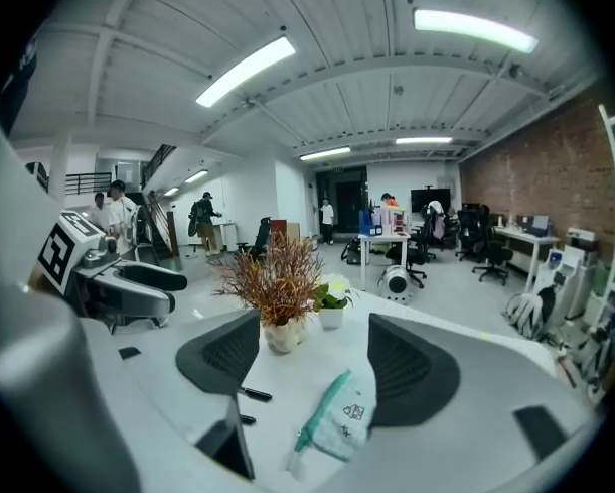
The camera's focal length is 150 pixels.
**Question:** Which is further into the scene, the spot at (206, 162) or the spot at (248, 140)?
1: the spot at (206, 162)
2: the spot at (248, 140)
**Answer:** 1

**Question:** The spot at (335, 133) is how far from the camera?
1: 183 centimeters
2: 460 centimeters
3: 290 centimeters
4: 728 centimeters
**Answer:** 3

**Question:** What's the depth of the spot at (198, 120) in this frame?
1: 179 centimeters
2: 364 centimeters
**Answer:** 1

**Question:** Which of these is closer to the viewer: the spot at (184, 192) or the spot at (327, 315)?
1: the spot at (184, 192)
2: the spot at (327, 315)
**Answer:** 2

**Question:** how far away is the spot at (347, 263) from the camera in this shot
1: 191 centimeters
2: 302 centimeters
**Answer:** 2

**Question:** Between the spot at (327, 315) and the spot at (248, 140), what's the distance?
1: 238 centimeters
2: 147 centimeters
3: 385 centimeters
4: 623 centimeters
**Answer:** 3

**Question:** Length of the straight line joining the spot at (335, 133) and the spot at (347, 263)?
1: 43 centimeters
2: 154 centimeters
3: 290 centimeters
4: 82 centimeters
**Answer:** 3

